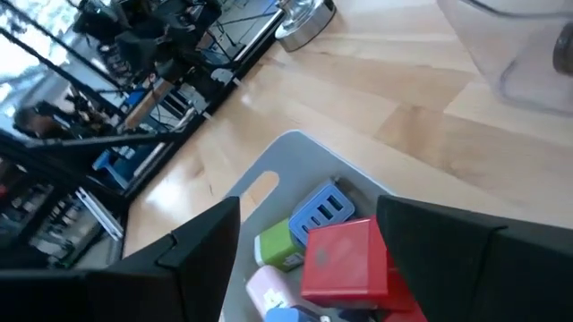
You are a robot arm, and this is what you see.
> Based on this photo, what's the distance between the spot at pixel 171,95 and the red block at pixel 345,259?
roughly 1983 millimeters
> camera to the spot at pixel 211,238 distance pls
roughly 75 millimeters
> distance camera the red block at pixel 345,259
roughly 164 millimeters
> Need depth of the spot at pixel 484,137 from the camera.
roughly 213 millimeters
> distance camera the spot at pixel 399,17
roughly 389 millimeters
